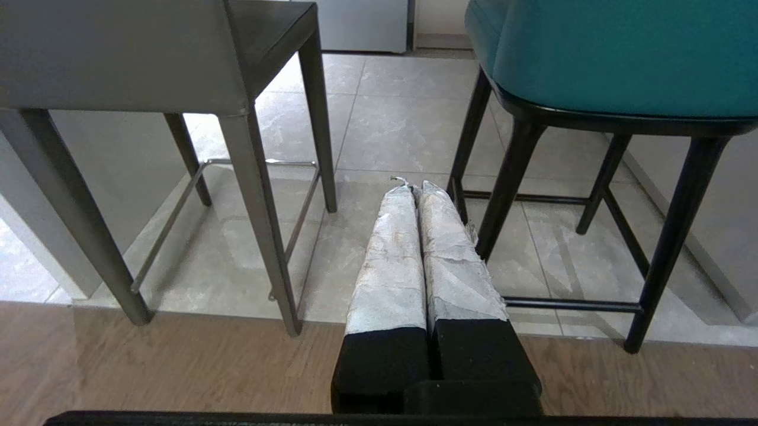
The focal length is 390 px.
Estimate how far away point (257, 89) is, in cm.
53.9
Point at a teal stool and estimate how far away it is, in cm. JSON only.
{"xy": [625, 68], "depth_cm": 43.6}
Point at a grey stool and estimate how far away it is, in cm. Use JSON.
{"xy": [169, 57], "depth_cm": 45.2}
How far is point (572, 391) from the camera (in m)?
0.773
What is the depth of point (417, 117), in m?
1.635
